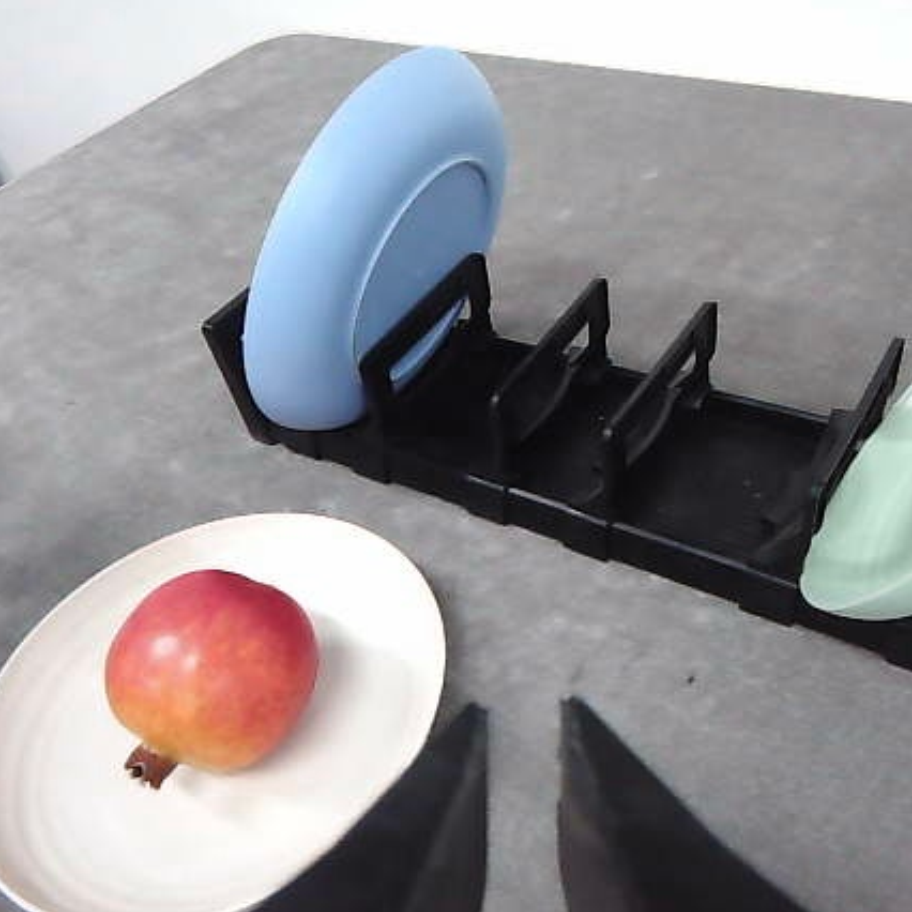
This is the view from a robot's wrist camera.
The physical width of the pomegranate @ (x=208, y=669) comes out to 82 millimetres.
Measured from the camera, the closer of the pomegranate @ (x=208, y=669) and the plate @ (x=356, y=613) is the pomegranate.
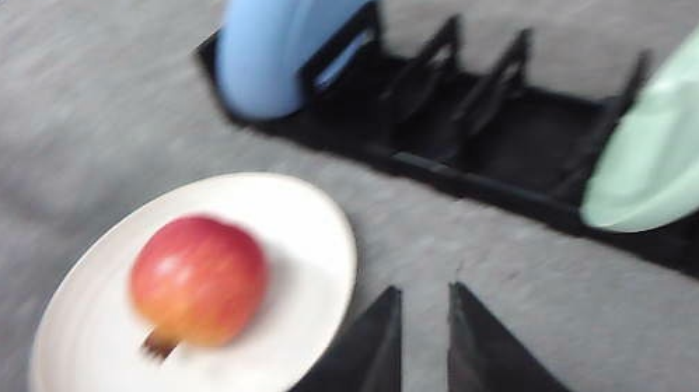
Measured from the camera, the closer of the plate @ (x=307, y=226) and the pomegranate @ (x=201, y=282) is the pomegranate.
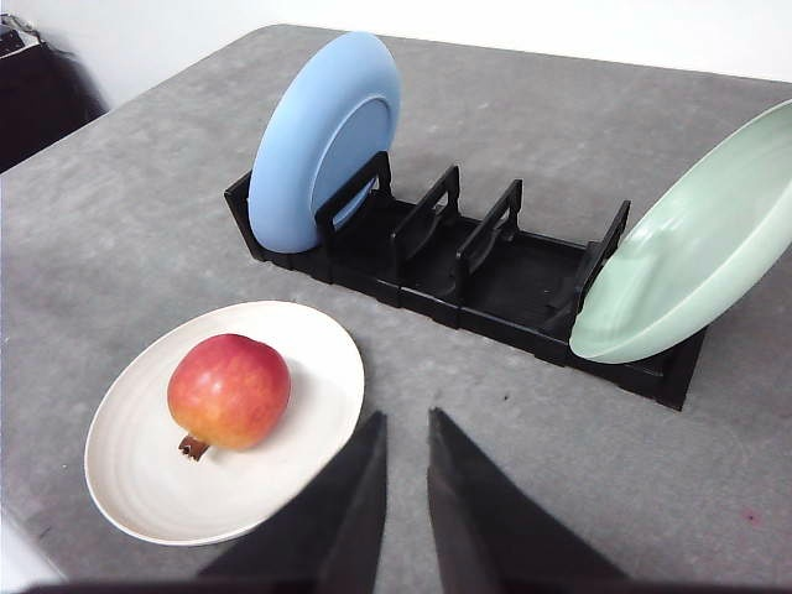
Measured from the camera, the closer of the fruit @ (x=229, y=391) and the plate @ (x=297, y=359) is the fruit.
